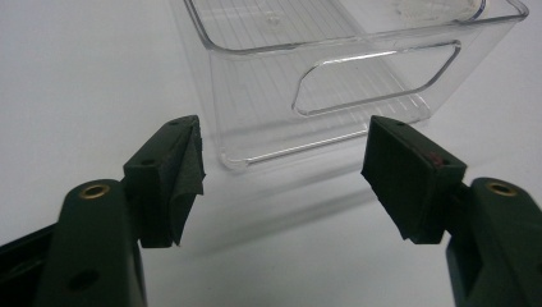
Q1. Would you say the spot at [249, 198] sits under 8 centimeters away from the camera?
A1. nope

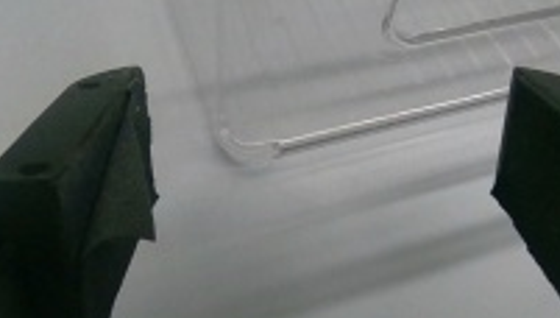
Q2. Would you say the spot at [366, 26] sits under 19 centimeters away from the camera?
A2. yep

